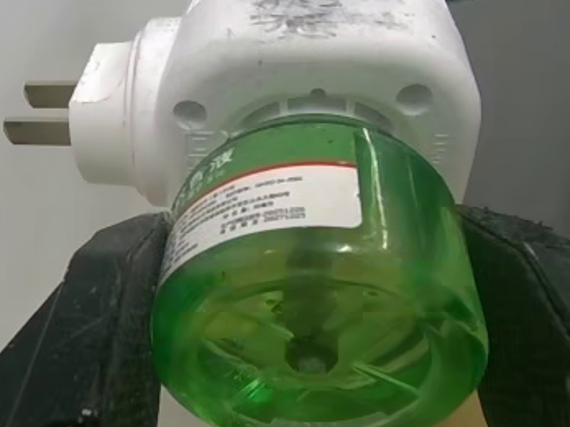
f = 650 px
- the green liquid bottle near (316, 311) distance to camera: 7.5cm
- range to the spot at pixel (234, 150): 8.5cm
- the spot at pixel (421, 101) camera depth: 9.4cm
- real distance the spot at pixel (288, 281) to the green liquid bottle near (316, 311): 0.6cm
